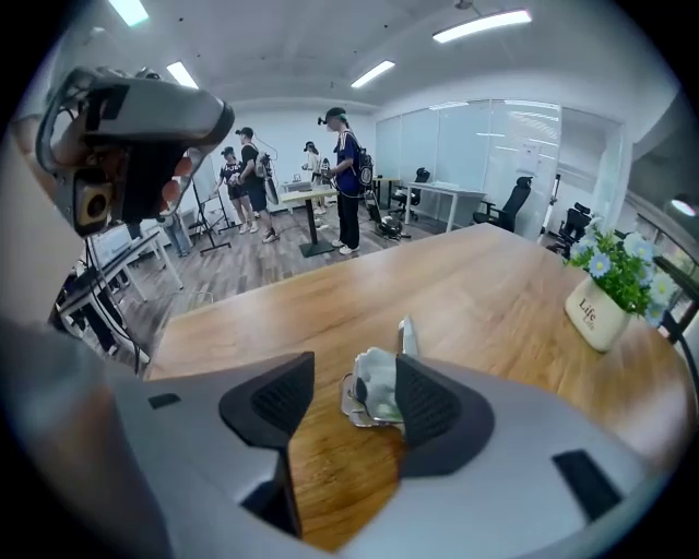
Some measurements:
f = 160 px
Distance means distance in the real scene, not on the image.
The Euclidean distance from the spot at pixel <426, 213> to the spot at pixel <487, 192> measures 5 ft.
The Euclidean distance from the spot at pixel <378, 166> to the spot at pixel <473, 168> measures 9 ft.
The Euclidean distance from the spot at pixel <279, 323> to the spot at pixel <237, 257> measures 8 ft.
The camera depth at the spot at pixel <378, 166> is 13 ft.
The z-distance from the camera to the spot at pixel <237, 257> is 7 ft.
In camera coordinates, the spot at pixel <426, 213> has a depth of 11 ft.
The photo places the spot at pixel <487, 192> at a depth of 7 ft.
